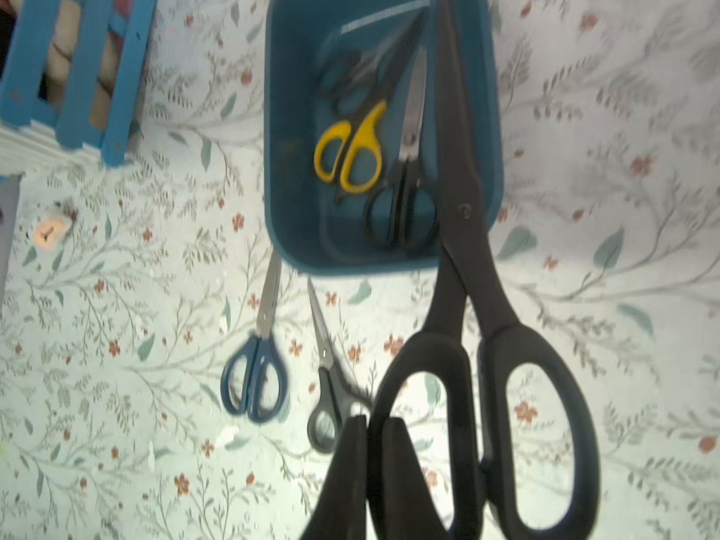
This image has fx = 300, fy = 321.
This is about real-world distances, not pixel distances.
The Euclidean distance from pixel (x=255, y=416) to pixel (x=627, y=124) measures 374 millimetres.
Pixel (x=167, y=183) has a depth from the camera of 365 millimetres.
Along the camera's viewing axis, pixel (x=627, y=124) is 210 millimetres out.
Pixel (x=603, y=115) appears at a camera distance of 216 millimetres.
Pixel (x=247, y=191) is at a depth of 323 millimetres.
From the viewpoint of this photo, pixel (x=137, y=123) is 391 millimetres away.
Relative to pixel (x=481, y=303), pixel (x=255, y=416) is further back by 187 millimetres.
The estimated distance from pixel (x=137, y=123) to pixel (x=247, y=191) is 199 millimetres.
